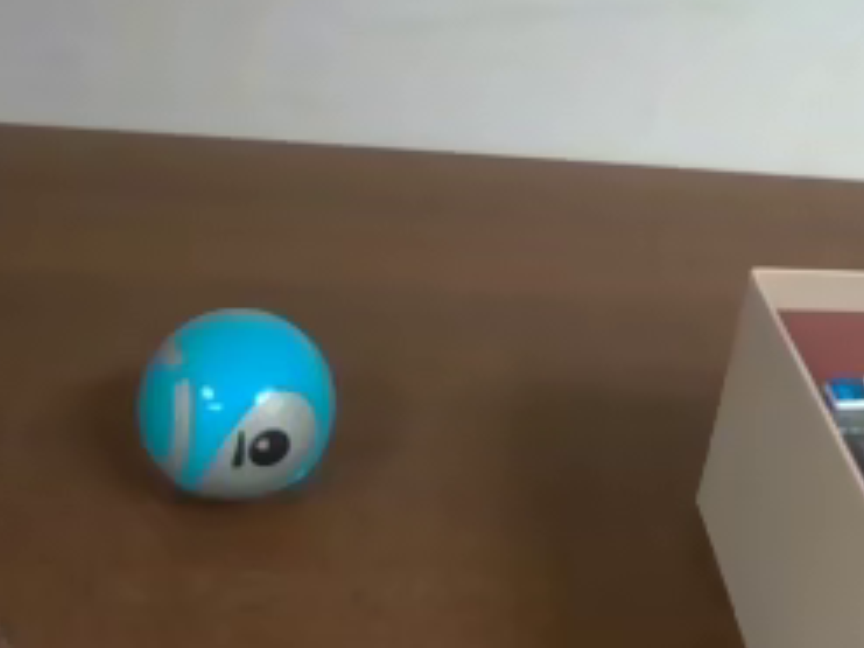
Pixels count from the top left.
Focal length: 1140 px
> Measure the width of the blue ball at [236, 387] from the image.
Roughly 58 millimetres
